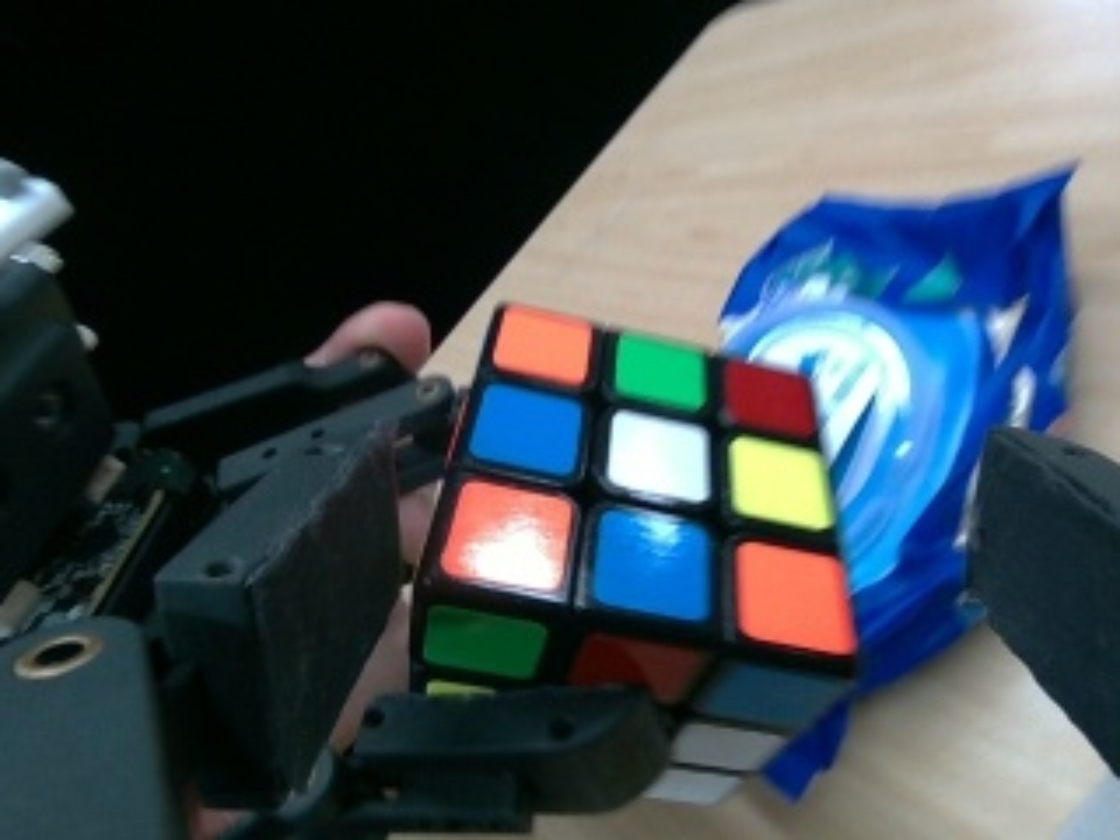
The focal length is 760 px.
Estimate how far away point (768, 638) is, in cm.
8.0
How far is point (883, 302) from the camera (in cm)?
26.7
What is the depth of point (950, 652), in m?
0.208
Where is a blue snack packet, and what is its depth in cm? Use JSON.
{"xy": [904, 295], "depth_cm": 27.4}
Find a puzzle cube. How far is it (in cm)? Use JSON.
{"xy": [631, 558], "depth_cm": 8.3}
